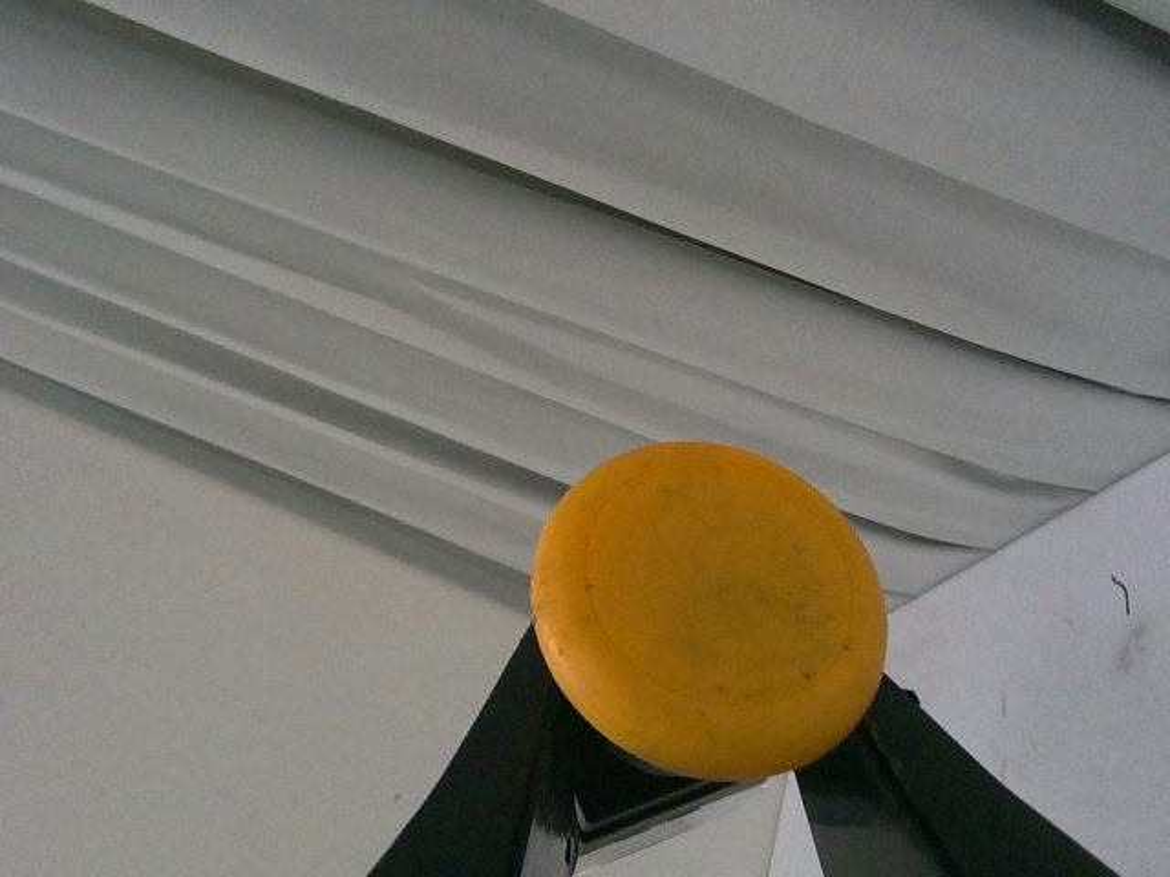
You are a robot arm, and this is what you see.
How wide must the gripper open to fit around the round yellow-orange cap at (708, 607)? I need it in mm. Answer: 36 millimeters.
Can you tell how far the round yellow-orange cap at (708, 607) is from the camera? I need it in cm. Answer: 7.0 centimeters.
